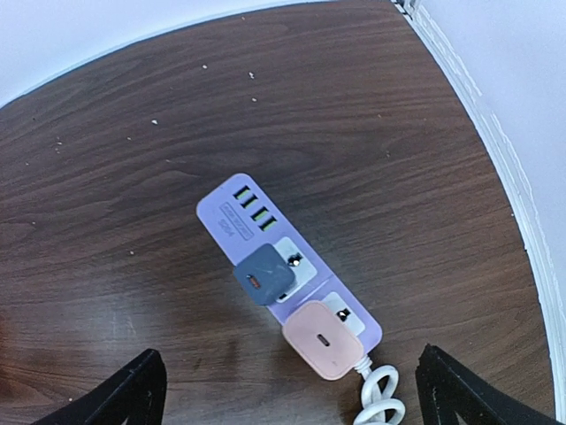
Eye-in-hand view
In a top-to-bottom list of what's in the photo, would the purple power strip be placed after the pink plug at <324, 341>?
No.
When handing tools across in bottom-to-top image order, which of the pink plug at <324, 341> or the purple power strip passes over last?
The purple power strip.
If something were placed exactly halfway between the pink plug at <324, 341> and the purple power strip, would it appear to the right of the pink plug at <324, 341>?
No.
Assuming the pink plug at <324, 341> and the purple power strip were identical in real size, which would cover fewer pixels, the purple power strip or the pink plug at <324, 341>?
The purple power strip.
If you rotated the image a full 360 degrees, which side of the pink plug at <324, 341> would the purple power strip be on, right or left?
Left.
